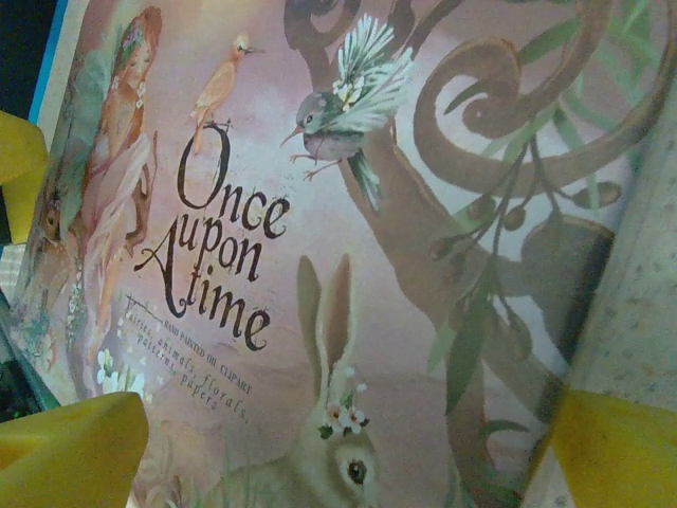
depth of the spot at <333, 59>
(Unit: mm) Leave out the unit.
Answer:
100
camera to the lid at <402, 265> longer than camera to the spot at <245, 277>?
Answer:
No
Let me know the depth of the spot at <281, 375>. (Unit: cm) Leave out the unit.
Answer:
9.9
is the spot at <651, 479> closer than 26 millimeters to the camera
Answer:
No
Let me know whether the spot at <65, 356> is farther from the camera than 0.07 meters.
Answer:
Yes
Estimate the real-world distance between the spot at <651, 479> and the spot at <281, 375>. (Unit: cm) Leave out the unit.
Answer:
7.2
